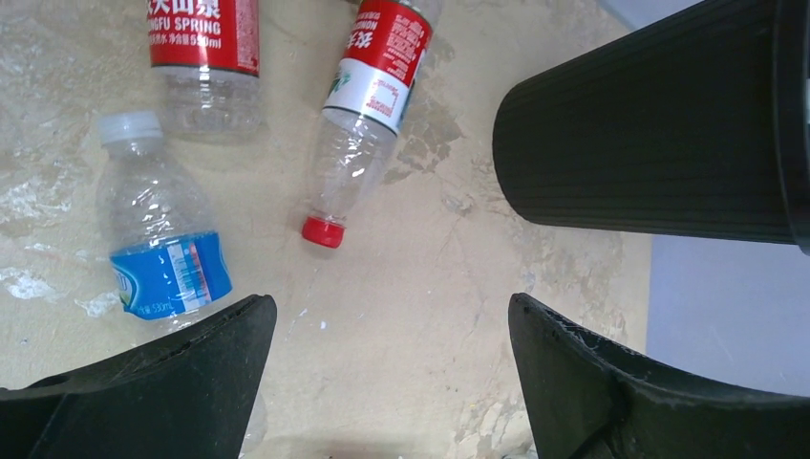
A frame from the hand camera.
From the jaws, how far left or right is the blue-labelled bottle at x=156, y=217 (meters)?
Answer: 0.136 meters to the left
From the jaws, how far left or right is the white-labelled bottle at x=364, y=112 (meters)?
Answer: 0.027 meters to the left
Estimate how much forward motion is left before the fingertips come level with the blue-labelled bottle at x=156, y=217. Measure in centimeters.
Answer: 7.9 centimeters
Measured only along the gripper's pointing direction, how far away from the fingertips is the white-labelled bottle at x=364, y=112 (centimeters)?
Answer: 18.7 centimeters
